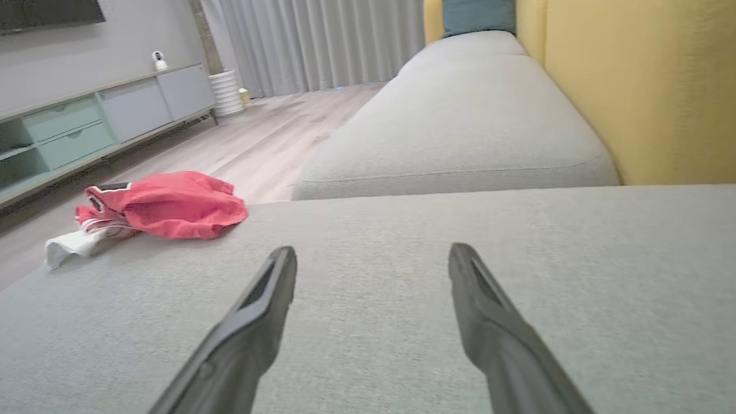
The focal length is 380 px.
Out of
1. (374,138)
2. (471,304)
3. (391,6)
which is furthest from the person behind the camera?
(391,6)

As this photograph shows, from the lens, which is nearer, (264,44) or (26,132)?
(26,132)

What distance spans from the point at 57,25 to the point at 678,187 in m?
3.067

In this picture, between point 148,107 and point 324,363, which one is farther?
point 148,107

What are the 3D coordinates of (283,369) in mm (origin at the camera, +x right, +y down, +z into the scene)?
(-56, 108, 244)

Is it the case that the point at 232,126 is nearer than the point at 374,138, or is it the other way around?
the point at 374,138

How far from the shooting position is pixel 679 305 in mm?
232

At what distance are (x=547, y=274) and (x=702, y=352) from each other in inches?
3.89

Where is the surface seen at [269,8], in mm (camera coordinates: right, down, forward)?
(-943, -1895, 3709)

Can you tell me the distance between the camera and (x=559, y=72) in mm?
1100

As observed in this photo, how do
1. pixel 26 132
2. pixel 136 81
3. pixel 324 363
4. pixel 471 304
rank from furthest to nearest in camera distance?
pixel 136 81
pixel 26 132
pixel 324 363
pixel 471 304

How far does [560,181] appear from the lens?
57.3 centimetres

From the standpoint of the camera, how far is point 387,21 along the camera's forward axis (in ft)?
11.611

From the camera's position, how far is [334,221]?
16.90 inches

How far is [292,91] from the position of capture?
4.040m

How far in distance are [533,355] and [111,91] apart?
9.264 ft

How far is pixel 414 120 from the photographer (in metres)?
0.786

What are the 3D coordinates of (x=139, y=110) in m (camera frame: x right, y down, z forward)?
(-1.494, -0.631, 2.489)

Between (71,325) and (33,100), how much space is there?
2571 millimetres

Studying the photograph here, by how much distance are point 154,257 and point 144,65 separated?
122.43 inches

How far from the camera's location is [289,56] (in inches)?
152.70

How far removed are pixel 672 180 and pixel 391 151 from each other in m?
0.414

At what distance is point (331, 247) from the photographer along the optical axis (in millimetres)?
369
